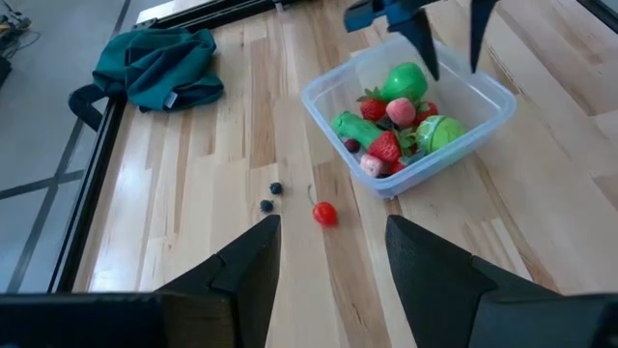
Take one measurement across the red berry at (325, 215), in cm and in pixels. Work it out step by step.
Real span ≈ 2.7 cm
Endpoints: (325, 201), (325, 226)
Span in the image = 226 - 201 = 25 px
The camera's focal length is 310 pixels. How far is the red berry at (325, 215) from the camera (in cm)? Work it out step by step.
Distance from the camera = focal length × real span / span in the image = 310 × 2.7 / 25 = 33.5 cm
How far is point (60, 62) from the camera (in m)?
2.525
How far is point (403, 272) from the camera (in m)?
0.092
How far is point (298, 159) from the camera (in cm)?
39.7
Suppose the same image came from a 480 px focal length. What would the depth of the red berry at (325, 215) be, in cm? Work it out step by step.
Distance from the camera = focal length × real span / span in the image = 480 × 2.7 / 25 = 51.8 cm
